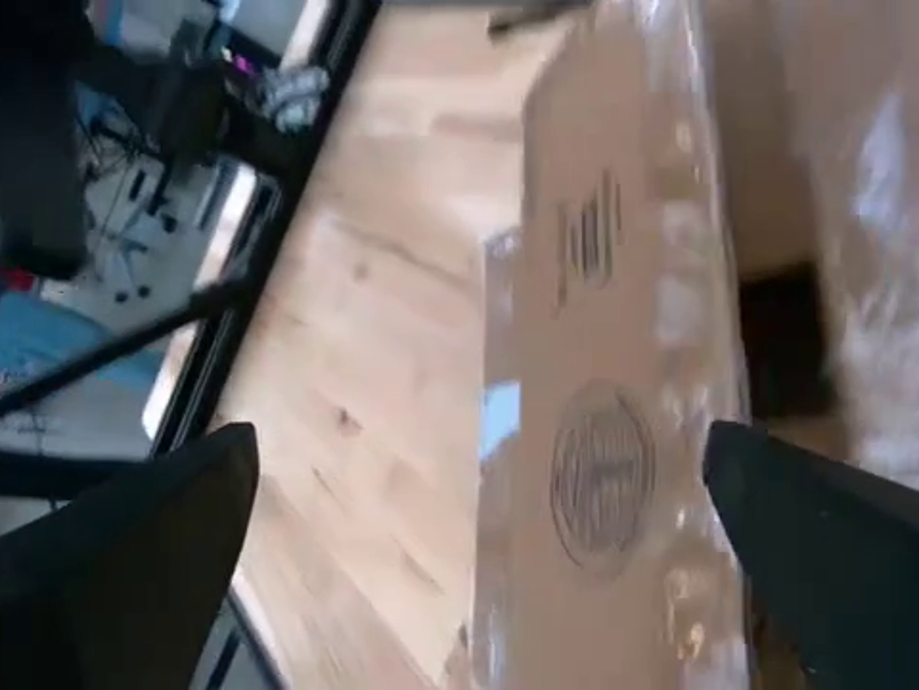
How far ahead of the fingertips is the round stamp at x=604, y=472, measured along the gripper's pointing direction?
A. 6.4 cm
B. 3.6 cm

A

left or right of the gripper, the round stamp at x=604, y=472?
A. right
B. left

A

